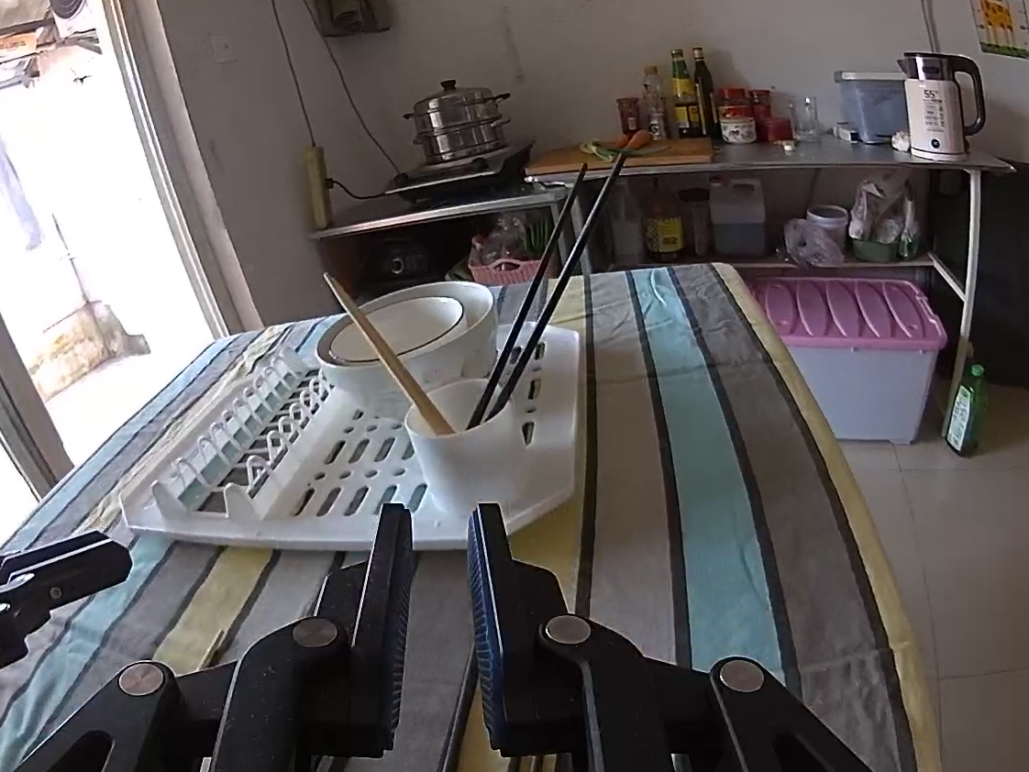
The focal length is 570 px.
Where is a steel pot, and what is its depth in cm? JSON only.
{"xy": [461, 123], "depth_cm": 138.5}
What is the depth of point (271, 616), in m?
0.317
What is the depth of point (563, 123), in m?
1.550
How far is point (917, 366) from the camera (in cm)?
95.3
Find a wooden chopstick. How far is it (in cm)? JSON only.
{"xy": [390, 358], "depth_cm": 36.7}
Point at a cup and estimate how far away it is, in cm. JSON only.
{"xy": [471, 467], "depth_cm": 32.3}
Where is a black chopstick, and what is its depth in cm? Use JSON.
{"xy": [502, 404], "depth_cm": 32.9}
